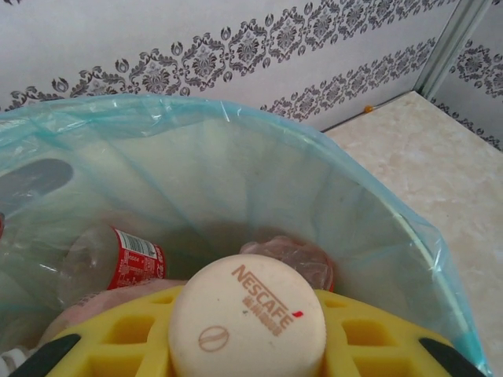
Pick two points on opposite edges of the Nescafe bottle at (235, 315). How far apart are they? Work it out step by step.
True size ≈ 3.1 cm
Opposite edges: (171, 315), (323, 315)
Apparent size = 323 - 171 = 152 px
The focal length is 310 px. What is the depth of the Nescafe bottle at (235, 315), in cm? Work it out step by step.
Depth = focal length × true size / apparent size = 310 × 3.1 / 152 = 6.3 cm
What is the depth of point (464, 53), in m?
0.600
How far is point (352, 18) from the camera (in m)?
0.435
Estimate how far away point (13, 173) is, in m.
0.173
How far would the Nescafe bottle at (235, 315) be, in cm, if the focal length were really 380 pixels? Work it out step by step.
Depth = focal length × true size / apparent size = 380 × 3.1 / 152 = 7.8 cm
